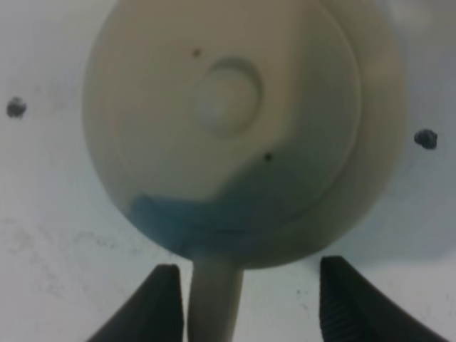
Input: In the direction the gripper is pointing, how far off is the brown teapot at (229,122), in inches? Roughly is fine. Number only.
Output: 2
